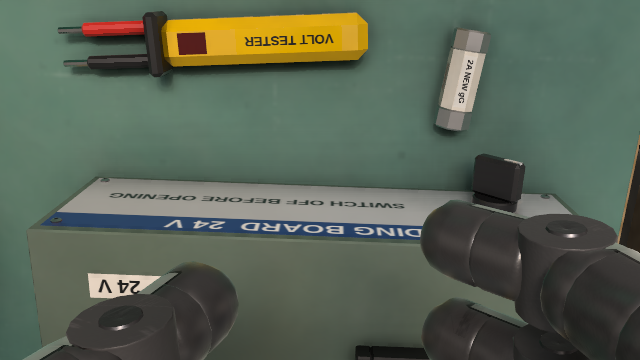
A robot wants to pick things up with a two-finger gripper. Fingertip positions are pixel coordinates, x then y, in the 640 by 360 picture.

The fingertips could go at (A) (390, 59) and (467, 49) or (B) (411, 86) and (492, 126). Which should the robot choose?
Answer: B

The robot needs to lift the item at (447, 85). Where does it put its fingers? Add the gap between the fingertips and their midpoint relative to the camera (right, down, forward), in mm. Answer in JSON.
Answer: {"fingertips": [[423, 72], [493, 82]], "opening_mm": 43, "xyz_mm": [83, -61, 348]}

